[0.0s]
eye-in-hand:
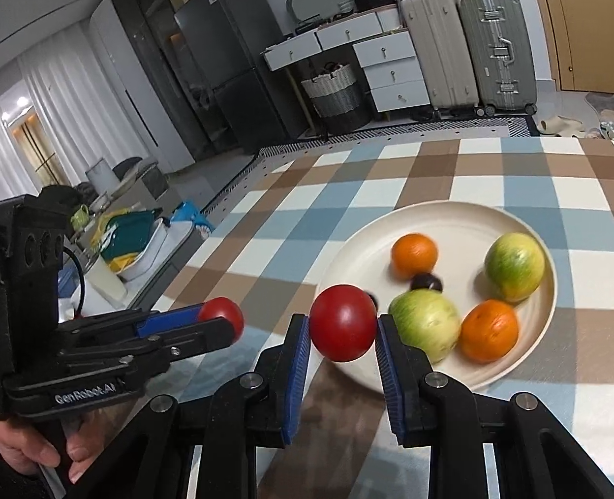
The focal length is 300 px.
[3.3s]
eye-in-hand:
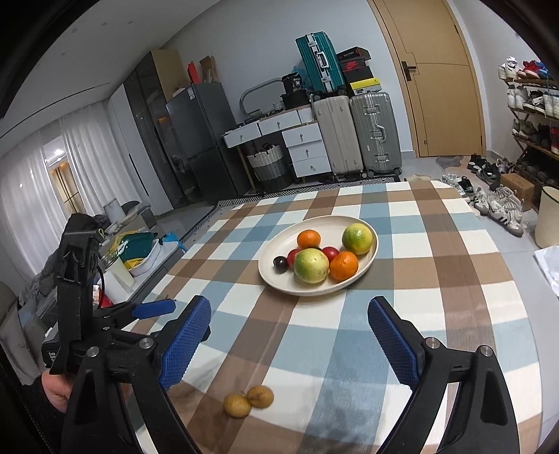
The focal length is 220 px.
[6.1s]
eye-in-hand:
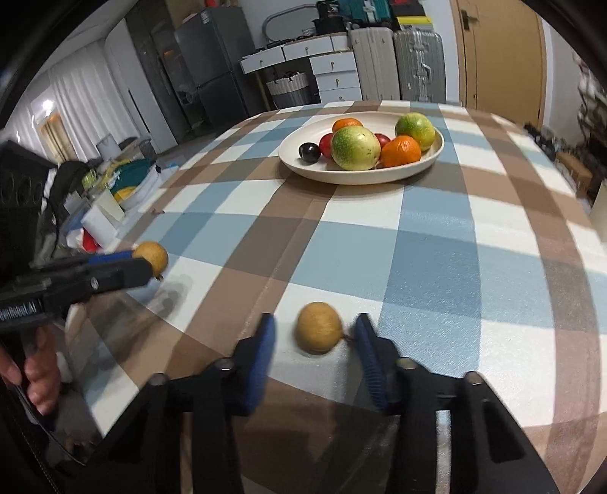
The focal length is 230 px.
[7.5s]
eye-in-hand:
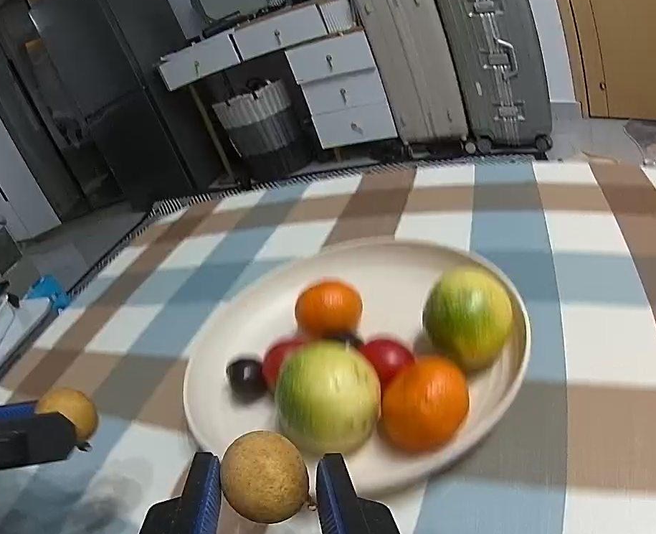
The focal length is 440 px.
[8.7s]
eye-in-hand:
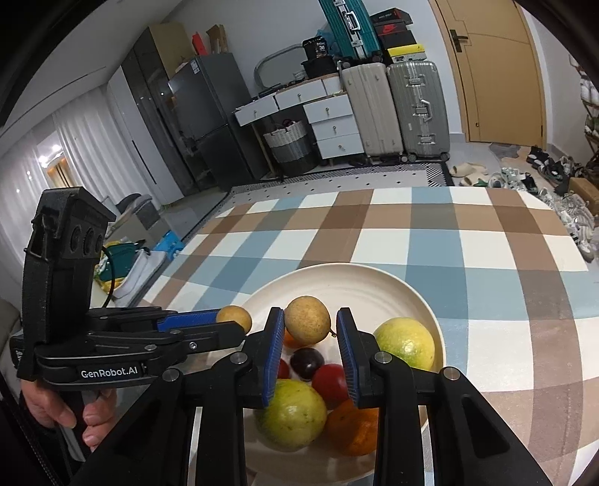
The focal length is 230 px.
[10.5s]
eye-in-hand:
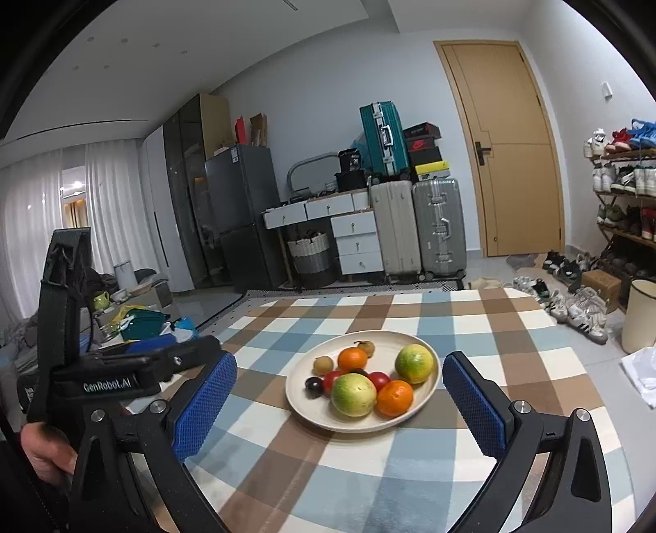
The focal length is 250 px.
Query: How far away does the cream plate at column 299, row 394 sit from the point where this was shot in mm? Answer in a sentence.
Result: The cream plate at column 299, row 394 is at a depth of 301 mm.
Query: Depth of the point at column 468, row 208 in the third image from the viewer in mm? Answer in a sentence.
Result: The point at column 468, row 208 in the third image has a depth from the camera of 169 mm.
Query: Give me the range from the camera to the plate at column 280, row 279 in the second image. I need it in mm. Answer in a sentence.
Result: The range from the camera to the plate at column 280, row 279 in the second image is 336 mm.
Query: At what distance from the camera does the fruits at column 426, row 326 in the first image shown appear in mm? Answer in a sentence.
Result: The range from the camera to the fruits at column 426, row 326 in the first image shown is 167 mm.
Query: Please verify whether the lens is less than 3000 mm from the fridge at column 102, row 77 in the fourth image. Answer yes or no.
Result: Yes
